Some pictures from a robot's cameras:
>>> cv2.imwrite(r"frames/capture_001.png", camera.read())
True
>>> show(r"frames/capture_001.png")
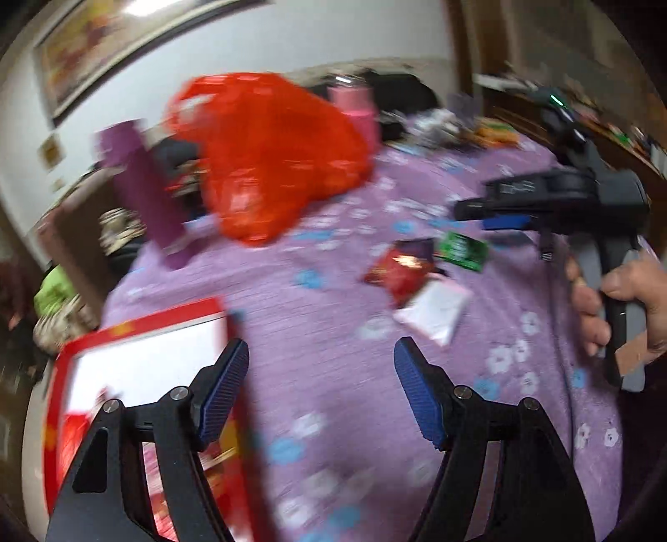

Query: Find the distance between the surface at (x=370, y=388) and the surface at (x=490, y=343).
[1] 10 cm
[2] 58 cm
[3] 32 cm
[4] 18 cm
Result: 1
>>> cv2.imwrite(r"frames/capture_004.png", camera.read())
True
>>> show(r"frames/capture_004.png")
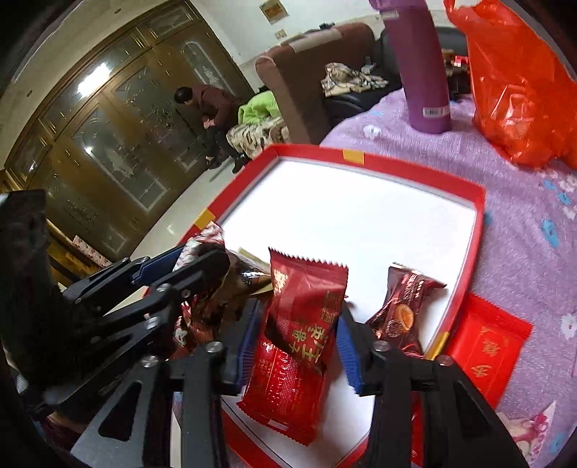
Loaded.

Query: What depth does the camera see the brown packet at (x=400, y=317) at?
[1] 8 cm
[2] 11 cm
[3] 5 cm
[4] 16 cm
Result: 2
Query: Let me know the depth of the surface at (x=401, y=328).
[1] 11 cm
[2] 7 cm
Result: 1
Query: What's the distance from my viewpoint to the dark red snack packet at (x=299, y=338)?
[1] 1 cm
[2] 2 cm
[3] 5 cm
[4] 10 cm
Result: 4
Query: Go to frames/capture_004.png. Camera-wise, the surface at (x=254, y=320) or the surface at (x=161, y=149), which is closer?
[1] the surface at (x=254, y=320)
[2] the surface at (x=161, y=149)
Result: 1
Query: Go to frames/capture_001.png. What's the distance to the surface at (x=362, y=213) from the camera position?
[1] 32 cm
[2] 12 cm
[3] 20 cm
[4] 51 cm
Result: 1
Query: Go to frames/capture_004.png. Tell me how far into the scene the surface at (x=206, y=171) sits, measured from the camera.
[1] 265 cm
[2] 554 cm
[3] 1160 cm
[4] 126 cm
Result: 1
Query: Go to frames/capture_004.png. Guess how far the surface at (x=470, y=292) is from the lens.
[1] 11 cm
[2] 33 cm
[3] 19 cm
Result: 1
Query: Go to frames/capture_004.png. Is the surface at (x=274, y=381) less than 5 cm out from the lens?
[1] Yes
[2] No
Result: 2
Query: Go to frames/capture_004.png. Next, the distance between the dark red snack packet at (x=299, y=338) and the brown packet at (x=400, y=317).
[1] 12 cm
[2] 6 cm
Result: 2
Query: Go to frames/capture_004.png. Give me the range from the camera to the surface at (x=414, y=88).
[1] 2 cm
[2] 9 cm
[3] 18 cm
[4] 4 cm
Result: 3
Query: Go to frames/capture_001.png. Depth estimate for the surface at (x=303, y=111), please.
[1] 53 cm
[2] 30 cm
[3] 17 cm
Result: 2
